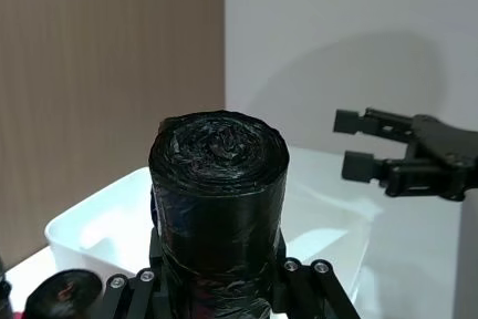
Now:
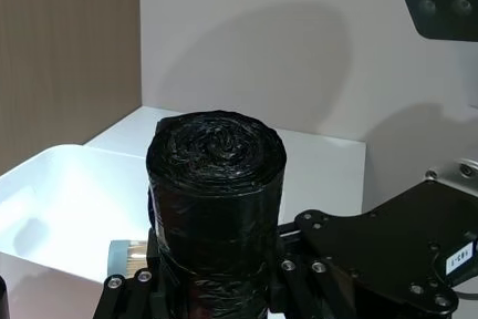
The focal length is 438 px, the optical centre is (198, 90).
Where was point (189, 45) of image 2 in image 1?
[273, 74]
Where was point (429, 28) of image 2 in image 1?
moved
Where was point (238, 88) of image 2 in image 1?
[322, 116]
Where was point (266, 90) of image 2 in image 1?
hidden
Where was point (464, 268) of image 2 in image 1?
on the gripper
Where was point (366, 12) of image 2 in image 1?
[460, 37]
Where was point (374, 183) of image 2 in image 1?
[475, 221]
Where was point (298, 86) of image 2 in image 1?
hidden
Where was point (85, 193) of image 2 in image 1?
hidden
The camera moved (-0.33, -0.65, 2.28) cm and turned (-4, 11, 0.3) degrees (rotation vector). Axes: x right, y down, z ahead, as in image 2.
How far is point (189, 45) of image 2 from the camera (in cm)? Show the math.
In image 1: (273, 74)
Lens distortion: small
Corrected for the turn = (273, 74) rotated by (4, -11, -0.3) degrees = (188, 43)
Shift in y = 43 - 45 = -2 px, too small to triangulate
Estimated depth: about 92.2 cm
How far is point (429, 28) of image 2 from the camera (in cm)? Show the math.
In image 1: it moved, so can't triangulate
Estimated depth: about 23.5 cm
